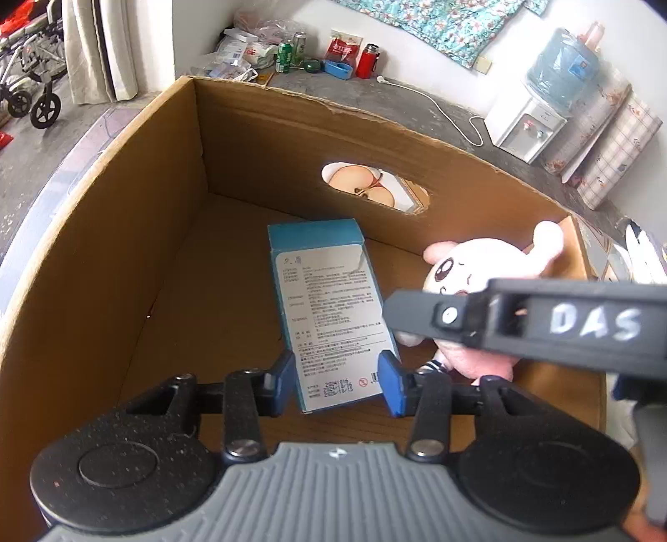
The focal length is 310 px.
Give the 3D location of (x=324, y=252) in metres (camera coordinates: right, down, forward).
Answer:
(-0.010, -0.024, 0.230)

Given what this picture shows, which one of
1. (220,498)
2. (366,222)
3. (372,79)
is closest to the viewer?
(220,498)

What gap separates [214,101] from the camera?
0.557 ft

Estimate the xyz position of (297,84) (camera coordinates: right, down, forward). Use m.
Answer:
(-0.190, -0.935, 1.227)

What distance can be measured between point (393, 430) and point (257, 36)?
166.1 cm

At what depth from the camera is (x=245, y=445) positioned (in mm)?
61

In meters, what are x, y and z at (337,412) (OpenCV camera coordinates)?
(0.000, 0.085, 0.194)

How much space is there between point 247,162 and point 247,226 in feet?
0.166

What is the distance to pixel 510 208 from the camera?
0.681 feet

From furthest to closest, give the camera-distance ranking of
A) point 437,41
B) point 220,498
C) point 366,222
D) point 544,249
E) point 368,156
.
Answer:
point 437,41
point 366,222
point 368,156
point 544,249
point 220,498

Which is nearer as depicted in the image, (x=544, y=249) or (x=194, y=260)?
(x=544, y=249)

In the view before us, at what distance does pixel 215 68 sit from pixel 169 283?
1.391 meters

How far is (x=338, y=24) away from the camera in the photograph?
1.188m

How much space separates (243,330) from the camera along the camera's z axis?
201 mm

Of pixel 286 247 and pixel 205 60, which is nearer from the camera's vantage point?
pixel 286 247

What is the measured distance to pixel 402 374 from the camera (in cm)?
10.7

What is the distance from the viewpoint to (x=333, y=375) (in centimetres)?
19.5

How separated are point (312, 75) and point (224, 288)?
1503 millimetres

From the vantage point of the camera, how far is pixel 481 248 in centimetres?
20.0

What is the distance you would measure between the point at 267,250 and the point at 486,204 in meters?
0.171

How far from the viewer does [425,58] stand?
1277mm

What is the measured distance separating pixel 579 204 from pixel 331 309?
1.917 meters

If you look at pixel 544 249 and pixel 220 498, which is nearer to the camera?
pixel 220 498
